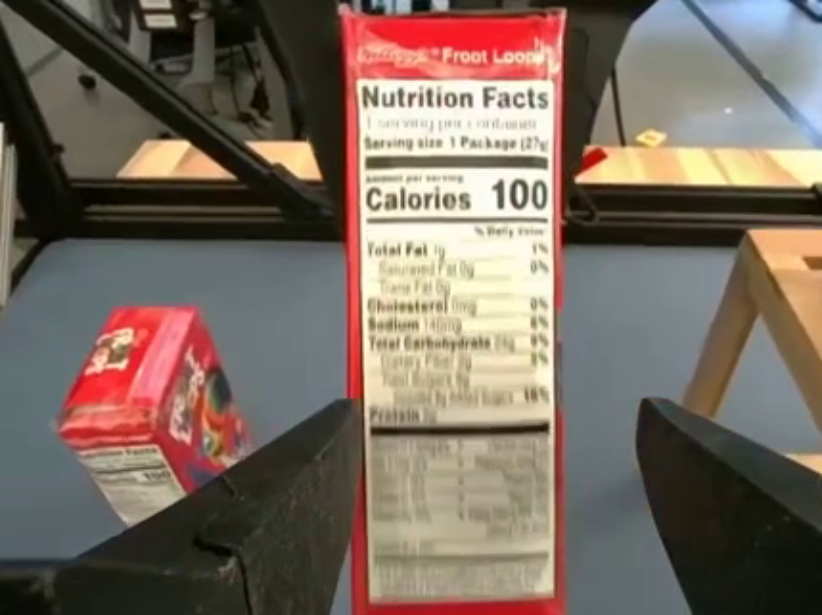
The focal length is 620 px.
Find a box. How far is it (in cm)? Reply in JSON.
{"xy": [156, 433], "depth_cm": 25.3}
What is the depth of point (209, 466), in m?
0.307
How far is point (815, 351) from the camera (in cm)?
21.2
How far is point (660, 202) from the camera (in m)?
0.572
